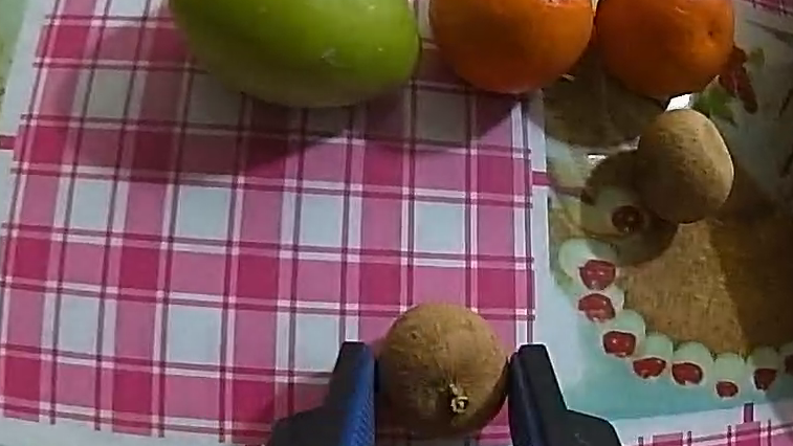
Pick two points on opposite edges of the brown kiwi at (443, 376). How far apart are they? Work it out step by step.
Real span ≈ 2.6 cm
Edge pixels: (441, 302), (446, 439)
Span in pixels = √((446 - 441)² + (439 - 302)²) = 137 px
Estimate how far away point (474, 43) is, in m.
0.13
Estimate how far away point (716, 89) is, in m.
0.17
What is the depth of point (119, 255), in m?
0.13
